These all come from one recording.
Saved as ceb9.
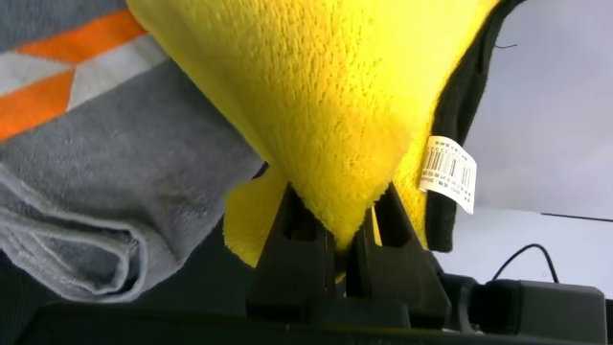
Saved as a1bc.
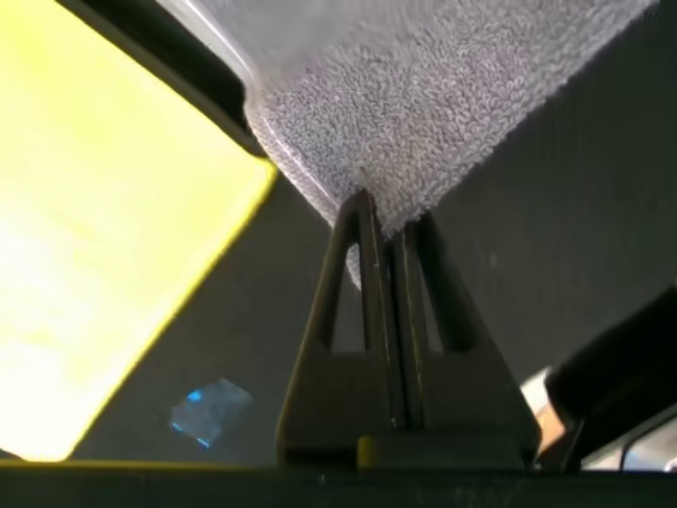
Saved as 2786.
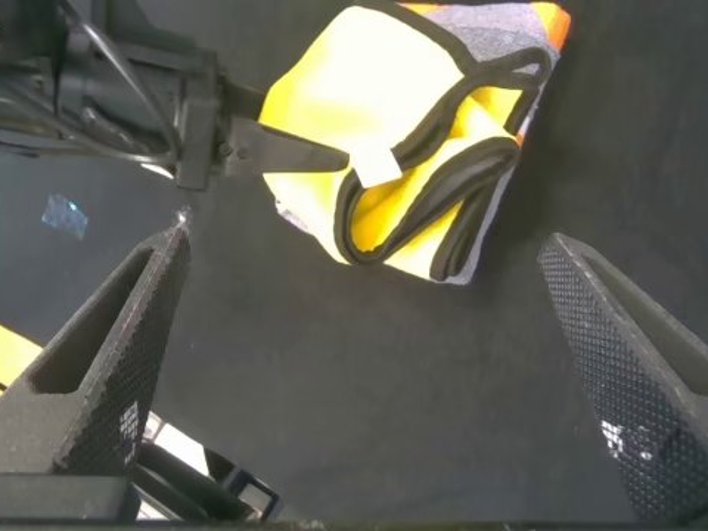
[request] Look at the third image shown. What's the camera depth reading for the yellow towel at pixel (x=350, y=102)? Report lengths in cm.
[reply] Approx. 29.6 cm.
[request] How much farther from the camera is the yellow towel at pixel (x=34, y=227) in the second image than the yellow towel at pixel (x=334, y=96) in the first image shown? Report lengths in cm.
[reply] 13.2 cm.
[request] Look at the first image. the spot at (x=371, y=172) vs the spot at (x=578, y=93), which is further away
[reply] The spot at (x=578, y=93).
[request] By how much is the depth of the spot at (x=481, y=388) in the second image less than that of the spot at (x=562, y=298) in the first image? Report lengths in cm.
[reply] 28.8 cm.
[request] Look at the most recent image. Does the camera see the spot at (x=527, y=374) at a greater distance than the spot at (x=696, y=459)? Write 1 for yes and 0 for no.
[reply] 1
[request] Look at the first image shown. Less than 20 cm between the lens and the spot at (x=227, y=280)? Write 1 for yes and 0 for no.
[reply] 0
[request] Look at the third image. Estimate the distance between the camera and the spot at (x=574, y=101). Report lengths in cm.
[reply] Approx. 36.3 cm.
